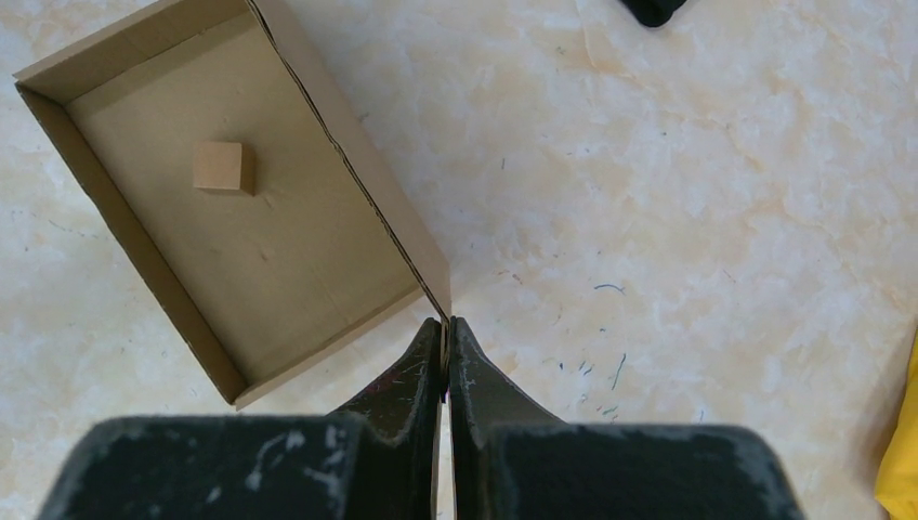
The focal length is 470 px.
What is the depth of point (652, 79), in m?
0.306
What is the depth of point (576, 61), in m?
0.300
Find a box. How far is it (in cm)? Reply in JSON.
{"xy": [278, 270], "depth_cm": 27.4}
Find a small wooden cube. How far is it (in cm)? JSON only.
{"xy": [224, 159], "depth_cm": 25.2}
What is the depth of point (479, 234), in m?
0.291
